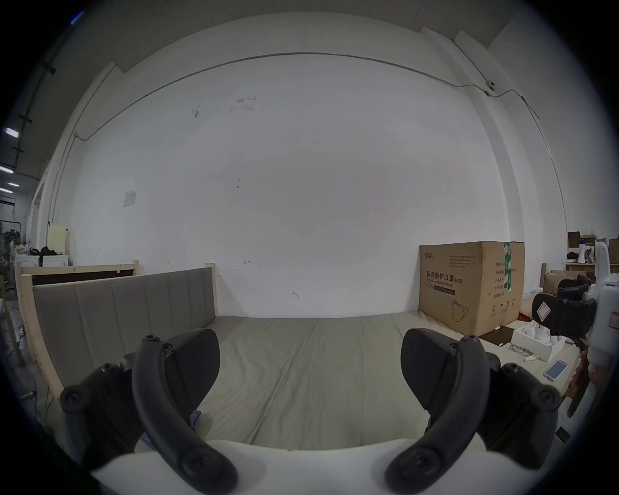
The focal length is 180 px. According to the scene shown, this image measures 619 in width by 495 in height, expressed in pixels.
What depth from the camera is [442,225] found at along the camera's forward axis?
121.3 centimetres

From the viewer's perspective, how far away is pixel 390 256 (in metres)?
1.215

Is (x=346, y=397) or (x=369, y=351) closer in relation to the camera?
(x=346, y=397)

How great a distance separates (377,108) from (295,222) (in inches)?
49.76

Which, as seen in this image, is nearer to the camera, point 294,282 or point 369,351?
point 369,351

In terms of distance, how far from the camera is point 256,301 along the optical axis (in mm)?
1202

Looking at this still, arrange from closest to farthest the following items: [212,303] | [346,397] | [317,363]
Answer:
[346,397], [317,363], [212,303]

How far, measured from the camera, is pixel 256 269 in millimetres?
1209

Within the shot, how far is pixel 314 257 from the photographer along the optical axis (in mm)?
1213

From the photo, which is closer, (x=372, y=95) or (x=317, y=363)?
(x=317, y=363)

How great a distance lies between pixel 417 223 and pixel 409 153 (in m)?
0.592

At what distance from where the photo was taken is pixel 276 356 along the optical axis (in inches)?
26.98

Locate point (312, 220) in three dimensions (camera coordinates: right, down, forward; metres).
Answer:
(0.021, -0.189, 1.219)

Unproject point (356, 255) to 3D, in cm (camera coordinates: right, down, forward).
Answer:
(31.7, 5.0, 121.4)

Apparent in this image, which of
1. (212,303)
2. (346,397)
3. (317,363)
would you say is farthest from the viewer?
(212,303)

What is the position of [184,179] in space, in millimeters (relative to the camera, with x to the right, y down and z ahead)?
(-1045, -580, 1231)

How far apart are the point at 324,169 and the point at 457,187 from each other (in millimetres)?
1195

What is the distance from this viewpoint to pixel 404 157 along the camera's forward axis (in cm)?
122.8

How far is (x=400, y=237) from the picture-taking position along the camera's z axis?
47.91 inches

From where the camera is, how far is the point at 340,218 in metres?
1.220

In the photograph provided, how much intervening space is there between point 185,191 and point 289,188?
0.875 m

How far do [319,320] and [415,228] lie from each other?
3.119 feet

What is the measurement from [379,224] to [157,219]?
181.5 centimetres
